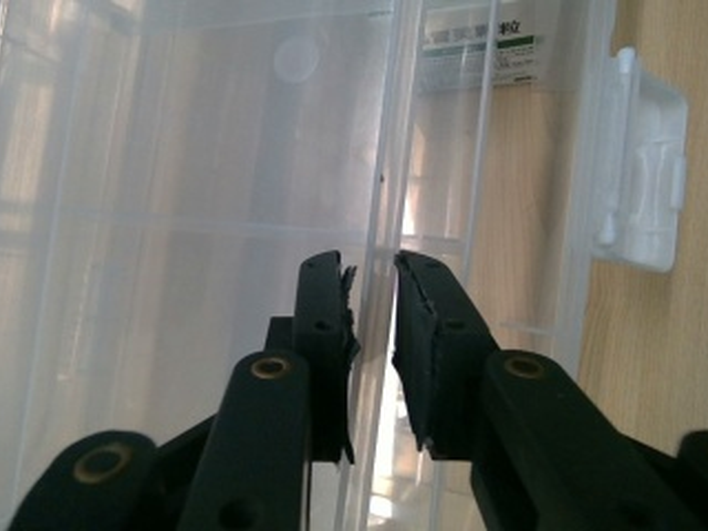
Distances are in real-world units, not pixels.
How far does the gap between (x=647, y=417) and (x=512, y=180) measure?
0.129 meters

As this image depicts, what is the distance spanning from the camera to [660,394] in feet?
0.752

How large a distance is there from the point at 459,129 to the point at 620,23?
0.091m

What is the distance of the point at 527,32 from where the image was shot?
20.8 cm

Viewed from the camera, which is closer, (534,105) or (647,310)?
(647,310)

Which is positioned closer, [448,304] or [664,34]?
[448,304]

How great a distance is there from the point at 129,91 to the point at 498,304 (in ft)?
0.679

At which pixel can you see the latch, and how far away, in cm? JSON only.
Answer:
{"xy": [642, 175], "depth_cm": 18.1}

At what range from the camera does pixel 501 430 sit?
0.065 metres

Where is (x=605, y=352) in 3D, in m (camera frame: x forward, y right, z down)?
(0.238, 0.119, 0.042)

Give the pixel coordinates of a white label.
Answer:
[481,51]

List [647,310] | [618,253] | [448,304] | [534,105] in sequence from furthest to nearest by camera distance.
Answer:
[534,105] > [647,310] > [618,253] > [448,304]

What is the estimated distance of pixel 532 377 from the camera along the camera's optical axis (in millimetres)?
70

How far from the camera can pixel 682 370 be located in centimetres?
22.7

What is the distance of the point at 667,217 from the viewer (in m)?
0.186

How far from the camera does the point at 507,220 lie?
0.841 feet

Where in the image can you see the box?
(379, 275)

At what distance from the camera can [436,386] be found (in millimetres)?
79

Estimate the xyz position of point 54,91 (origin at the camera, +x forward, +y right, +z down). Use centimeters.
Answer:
(20.8, -13.7, -7.9)

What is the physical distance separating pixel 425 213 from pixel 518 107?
7.3 cm
